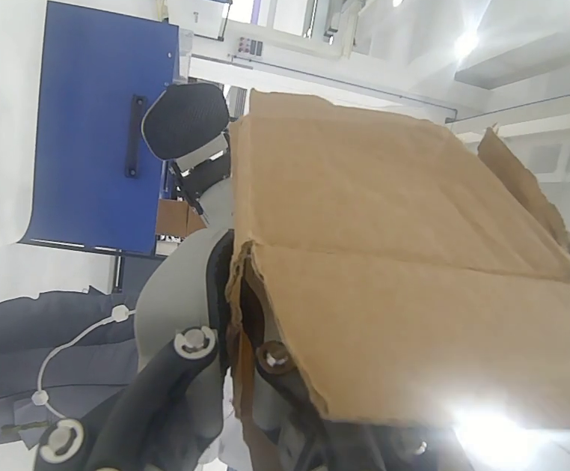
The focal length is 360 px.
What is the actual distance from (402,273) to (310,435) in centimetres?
4.9

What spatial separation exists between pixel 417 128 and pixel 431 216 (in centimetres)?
4.7

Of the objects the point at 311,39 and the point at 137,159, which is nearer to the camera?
the point at 137,159

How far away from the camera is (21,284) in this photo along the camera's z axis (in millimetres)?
1803

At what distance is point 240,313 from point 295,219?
32 millimetres

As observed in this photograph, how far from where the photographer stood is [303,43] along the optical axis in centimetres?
610.2

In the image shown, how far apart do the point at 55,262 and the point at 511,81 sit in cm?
632.7

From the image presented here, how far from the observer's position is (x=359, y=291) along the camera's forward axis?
93mm

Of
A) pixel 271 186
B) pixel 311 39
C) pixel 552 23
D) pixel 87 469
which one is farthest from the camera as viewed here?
pixel 311 39

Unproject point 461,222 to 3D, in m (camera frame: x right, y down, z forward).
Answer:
(0.055, -0.004, 0.119)

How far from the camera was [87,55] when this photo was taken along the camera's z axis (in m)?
0.569

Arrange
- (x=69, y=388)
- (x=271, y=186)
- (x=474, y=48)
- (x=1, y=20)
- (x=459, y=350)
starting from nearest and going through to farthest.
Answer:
(x=459, y=350)
(x=271, y=186)
(x=1, y=20)
(x=69, y=388)
(x=474, y=48)

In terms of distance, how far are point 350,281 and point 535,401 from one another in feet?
0.156

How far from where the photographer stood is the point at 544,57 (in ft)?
16.083

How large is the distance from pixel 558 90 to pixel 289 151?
20.259 feet

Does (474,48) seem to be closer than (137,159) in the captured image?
No

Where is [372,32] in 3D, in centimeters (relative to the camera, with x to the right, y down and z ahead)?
(149.6, -350.4, 661.5)

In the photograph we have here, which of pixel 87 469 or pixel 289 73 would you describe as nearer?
pixel 87 469

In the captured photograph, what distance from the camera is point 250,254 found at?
0.098 meters

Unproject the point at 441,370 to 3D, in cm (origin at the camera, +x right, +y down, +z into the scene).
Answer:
(3.5, 3.0, 8.2)

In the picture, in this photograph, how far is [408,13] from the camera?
6.033 meters

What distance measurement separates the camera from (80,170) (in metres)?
0.587

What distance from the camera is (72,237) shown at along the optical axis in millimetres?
599
